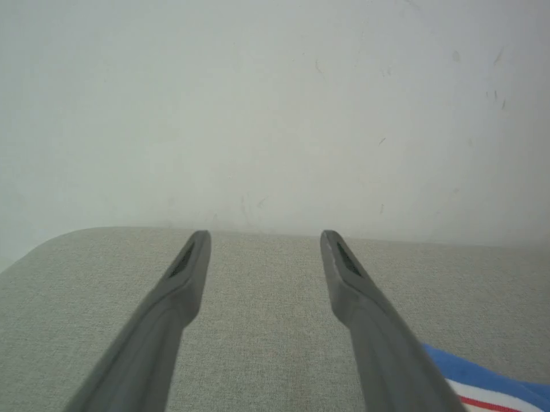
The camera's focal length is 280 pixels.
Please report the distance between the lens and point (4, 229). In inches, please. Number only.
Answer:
24.5
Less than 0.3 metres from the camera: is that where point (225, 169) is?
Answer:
No
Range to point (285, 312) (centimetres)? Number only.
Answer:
27.9
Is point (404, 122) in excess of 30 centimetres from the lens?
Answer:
Yes
